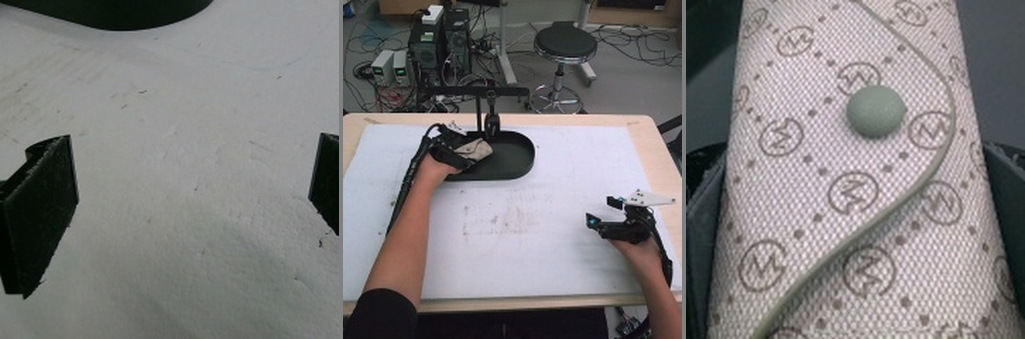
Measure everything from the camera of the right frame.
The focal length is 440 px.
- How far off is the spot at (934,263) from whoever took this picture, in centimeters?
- Roughly 7.1 centimeters.
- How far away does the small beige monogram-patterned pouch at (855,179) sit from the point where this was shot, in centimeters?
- Roughly 7.0 centimeters.
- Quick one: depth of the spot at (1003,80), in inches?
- Roughly 5.4 inches.
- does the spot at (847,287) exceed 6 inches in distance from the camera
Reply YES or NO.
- NO.
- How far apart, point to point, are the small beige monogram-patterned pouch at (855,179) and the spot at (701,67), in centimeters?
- Roughly 8.4 centimeters.
